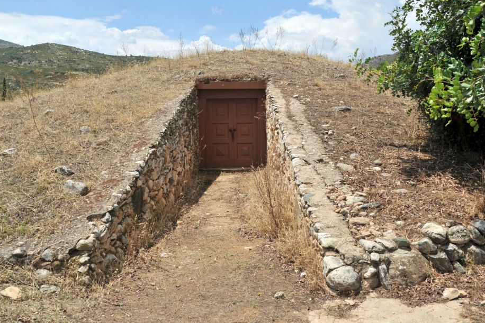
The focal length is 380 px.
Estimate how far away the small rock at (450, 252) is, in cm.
444.1
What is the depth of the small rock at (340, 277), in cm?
411.3
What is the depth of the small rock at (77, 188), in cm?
568.4
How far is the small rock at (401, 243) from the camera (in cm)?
439.5
